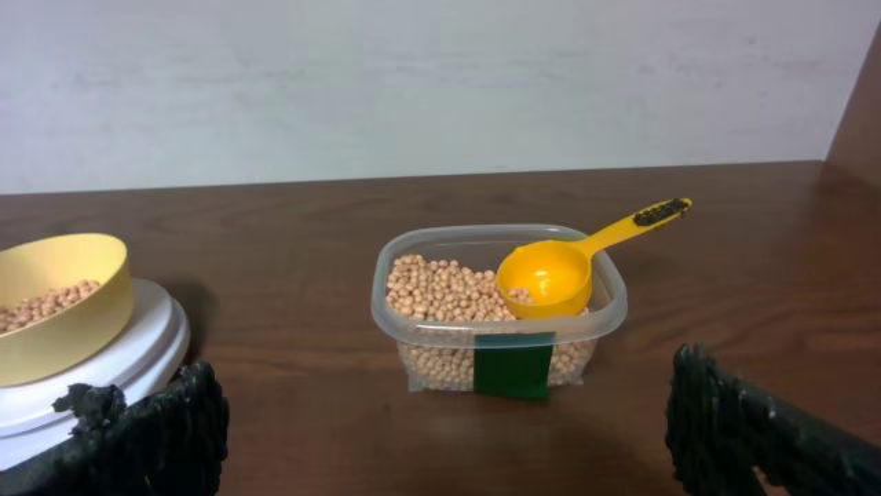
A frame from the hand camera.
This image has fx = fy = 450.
**How far do the fingertips need to slide left or right to match up with the bowl at (47,263) in centimeters?**
28.9 left

**Given the gripper's current pointing direction, how far ahead of the fingertips is the container at (438,345) in centimeters? Digits only.**
13.4

**Tell me the along-axis distance from the gripper's tips to the bowl at (47,263). I need it in centimeters. Digits only.**
21.8

**From the wrist camera, does the yellow scoop show up left or right of the gripper?**
right

**Along the tool's pointing axis, how far past the tip is the yellow scoop in centimeters? Digits only.**
22.2

